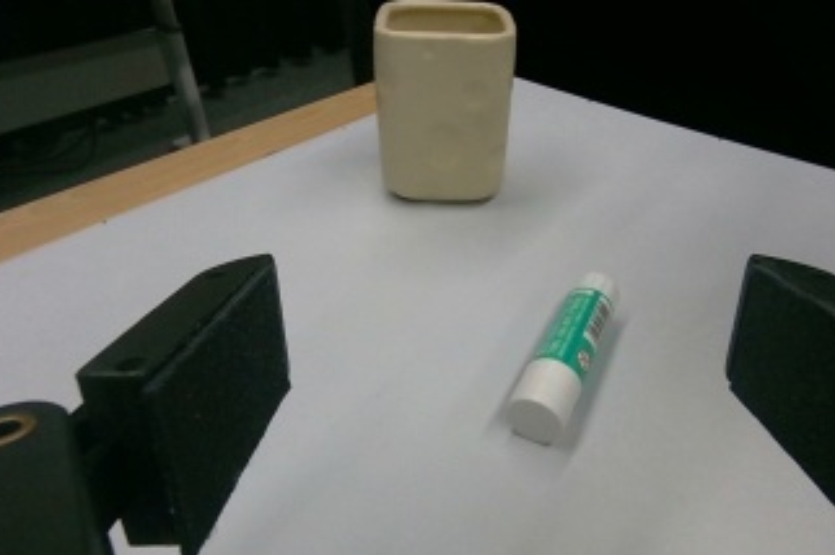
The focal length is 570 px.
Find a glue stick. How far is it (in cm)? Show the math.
Location: (543, 398)
Edges: (544, 346), (590, 369)
Span in pixels = √((590 - 544)² + (369 - 346)²) = 51 px
Actual span ≈ 2.2 cm
Distance from the camera = focal length × actual span / span in pixels = 570 × 2.2 / 51 = 24.6 cm
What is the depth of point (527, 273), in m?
0.327
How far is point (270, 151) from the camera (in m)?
0.465
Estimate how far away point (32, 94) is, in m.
1.367
